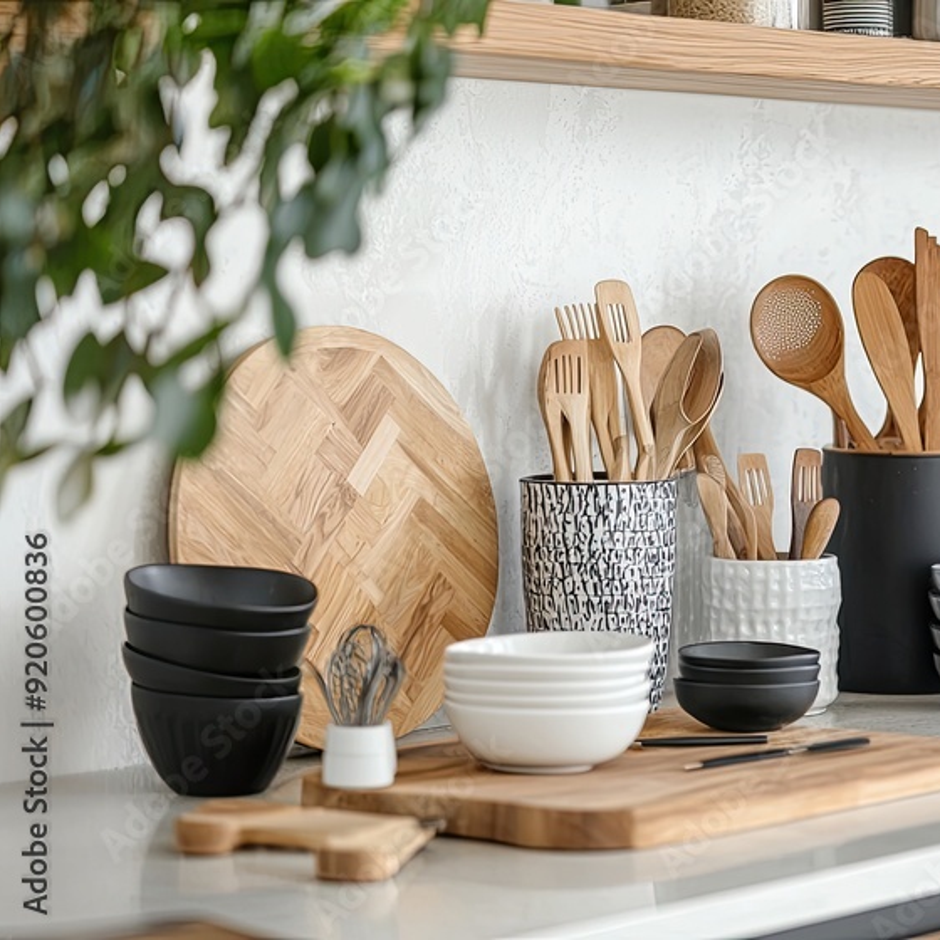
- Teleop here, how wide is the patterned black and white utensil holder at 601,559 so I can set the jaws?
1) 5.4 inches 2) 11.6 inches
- 1
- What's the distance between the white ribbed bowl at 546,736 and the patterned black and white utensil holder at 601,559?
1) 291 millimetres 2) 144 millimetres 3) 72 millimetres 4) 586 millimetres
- 1
